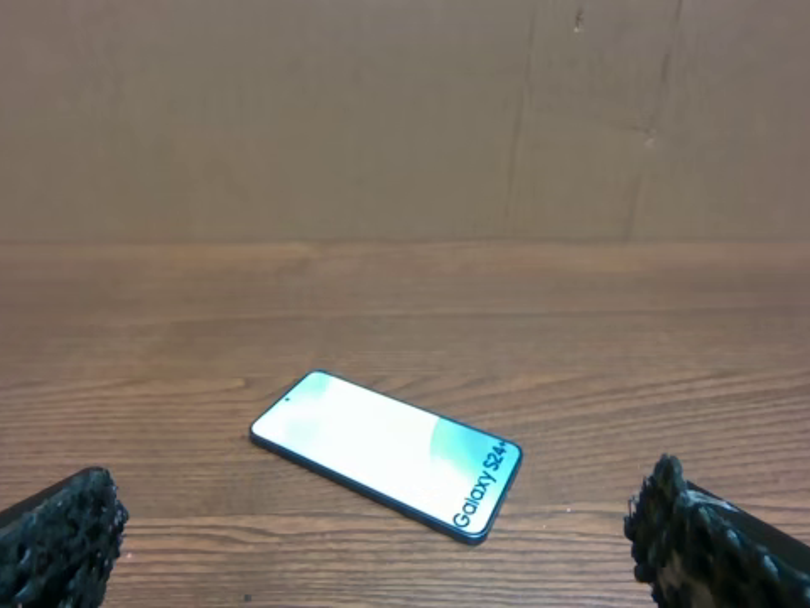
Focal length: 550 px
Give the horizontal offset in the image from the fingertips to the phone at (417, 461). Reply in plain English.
To line the gripper up with the phone at (417, 461), it needs to move 0.7 inches right.

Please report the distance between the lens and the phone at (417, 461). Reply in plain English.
The phone at (417, 461) lies at roughly 12.6 inches from the camera.

